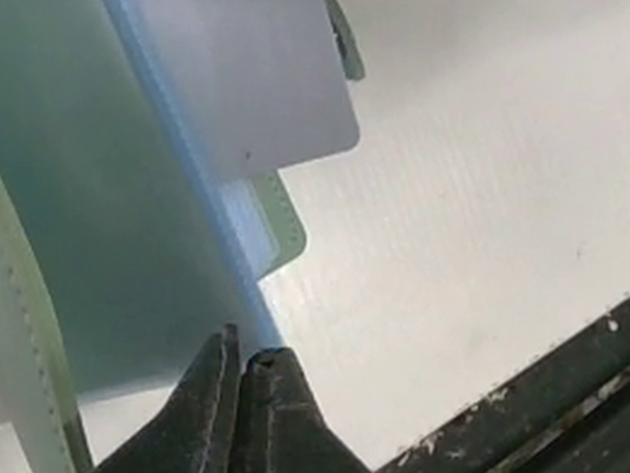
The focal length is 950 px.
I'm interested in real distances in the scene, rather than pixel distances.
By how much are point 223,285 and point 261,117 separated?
0.100 ft

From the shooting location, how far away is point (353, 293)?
0.823 ft

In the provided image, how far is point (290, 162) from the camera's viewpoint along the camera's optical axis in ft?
0.551

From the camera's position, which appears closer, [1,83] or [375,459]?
[1,83]

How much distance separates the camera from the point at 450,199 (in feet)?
0.878

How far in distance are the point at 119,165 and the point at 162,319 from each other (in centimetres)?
2.8

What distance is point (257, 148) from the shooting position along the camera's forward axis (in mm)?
167

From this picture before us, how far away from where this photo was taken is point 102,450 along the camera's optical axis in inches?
8.49

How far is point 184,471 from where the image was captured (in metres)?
0.092

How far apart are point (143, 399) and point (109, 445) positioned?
0.013 meters

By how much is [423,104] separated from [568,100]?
0.187 feet

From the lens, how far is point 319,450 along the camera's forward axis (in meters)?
0.098

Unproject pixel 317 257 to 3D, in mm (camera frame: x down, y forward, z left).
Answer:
(5, 244, -1)

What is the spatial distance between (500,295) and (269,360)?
0.160m

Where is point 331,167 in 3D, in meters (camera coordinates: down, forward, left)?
(-0.018, 0.246, -0.004)

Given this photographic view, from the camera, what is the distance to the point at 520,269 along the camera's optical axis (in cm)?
28.3

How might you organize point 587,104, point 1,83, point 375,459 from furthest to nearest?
point 587,104 → point 375,459 → point 1,83

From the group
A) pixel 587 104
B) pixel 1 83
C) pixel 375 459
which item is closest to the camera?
pixel 1 83

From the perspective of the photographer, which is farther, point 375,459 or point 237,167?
point 375,459

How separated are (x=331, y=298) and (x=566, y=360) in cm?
9.3

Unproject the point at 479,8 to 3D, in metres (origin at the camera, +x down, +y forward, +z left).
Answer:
(-0.065, 0.271, -0.047)

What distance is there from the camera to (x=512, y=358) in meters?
0.283

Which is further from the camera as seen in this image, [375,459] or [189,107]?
[375,459]
